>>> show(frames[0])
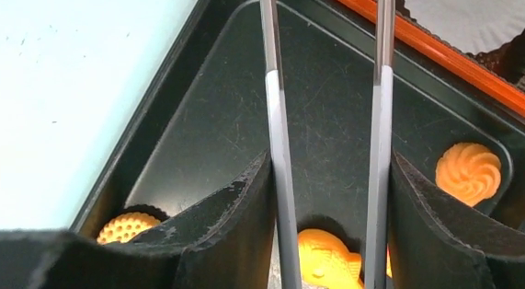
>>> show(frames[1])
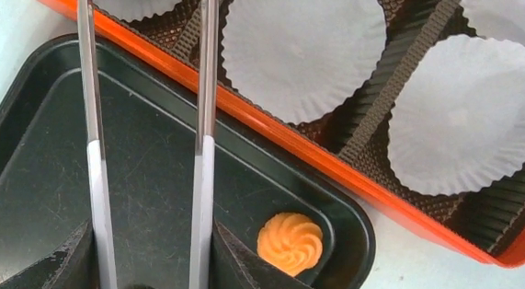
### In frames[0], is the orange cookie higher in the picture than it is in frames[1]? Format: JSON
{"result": "yes"}

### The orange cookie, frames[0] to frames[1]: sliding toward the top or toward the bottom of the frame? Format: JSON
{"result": "toward the bottom"}

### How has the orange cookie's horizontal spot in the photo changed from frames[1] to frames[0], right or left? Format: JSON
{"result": "right"}

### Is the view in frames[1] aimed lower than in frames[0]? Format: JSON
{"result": "no"}

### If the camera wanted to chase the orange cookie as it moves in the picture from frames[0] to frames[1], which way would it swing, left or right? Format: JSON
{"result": "left"}

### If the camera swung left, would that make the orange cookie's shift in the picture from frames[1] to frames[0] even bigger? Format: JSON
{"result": "yes"}

